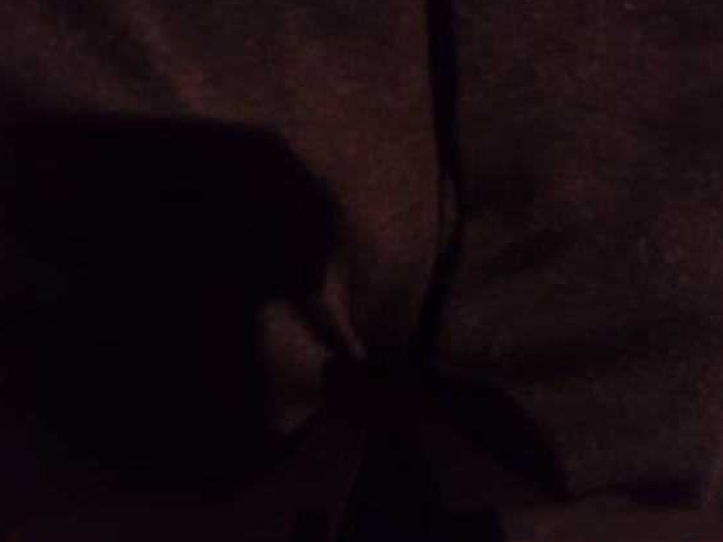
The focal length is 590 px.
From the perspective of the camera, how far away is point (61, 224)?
0.127 m

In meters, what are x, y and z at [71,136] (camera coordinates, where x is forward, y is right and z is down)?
(0.125, -0.060, -0.028)

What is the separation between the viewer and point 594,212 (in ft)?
0.396

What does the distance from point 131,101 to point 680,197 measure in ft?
0.376

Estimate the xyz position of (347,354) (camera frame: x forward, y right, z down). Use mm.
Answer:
(130, -3, 19)

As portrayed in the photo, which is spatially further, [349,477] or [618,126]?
[618,126]

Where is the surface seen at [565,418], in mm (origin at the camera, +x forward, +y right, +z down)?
(123, 42, 31)

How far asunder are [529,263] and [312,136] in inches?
2.10

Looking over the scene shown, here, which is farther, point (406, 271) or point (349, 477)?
point (406, 271)

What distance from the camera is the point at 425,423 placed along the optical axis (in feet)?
0.338

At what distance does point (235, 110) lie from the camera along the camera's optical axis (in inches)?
4.90

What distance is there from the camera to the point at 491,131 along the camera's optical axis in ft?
0.404

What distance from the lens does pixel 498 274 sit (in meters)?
0.125

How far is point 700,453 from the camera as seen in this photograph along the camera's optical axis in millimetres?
122

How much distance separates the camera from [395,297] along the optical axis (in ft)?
0.423

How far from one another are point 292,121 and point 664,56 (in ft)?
0.254

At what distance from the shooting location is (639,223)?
120mm

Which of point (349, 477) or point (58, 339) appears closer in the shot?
point (349, 477)

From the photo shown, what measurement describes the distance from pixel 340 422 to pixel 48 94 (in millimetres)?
90

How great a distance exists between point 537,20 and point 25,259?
118 mm
